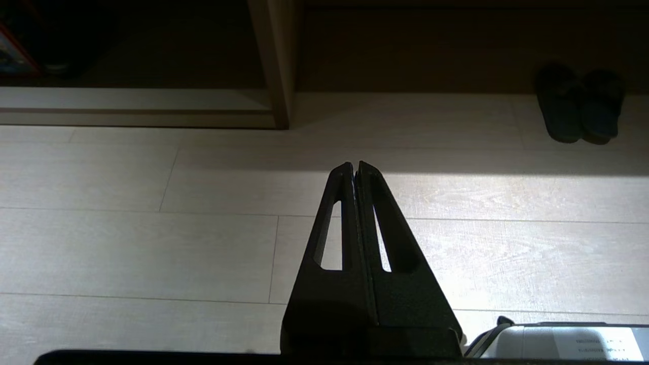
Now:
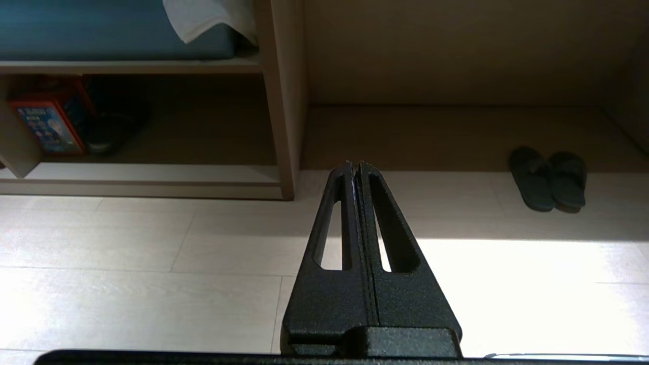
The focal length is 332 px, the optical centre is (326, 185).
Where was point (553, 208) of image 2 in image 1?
[580, 138]
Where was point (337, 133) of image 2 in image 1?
[339, 45]
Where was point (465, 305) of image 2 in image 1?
[472, 247]
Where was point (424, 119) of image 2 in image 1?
[441, 26]
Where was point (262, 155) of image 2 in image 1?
[251, 75]
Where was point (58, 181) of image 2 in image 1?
[18, 110]
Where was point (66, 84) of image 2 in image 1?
out of view
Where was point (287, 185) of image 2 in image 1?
[280, 113]
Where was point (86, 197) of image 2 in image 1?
[56, 127]
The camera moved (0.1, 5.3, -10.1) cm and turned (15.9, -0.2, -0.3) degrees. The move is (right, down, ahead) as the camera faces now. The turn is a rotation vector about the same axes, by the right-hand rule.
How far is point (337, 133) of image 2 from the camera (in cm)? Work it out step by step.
In image 1: (339, 45)
Lens distortion: small
Without the rotation = (339, 45) rotated by (-15.9, 0.2, 0.3) degrees = (340, 144)
Shift in y = 144 - 133 = 11 px
Pixels from centre = 144 - 185 = -41 px
Depth = (focal length · move down - pixels from centre · move ahead) / shift = (332 · 5.3 - (-41) · (-10.1)) / 11 = (1759.6 - 414.1) / 11 = 1345.5 / 11 = 122.3 cm
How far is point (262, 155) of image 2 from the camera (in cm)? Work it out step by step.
In image 1: (251, 75)
Lens distortion: small
Without the rotation = (251, 75) rotated by (-15.9, 0.2, 0.3) degrees = (256, 171)
Shift in y = 171 - 155 = 16 px
Pixels from centre = 171 - 185 = -14 px
Depth = (focal length · move down - pixels from centre · move ahead) / shift = (332 · 5.3 - (-14) · (-10.1)) / 16 = (1759.6 - 141.4) / 16 = 1618.2 / 16 = 101.1 cm
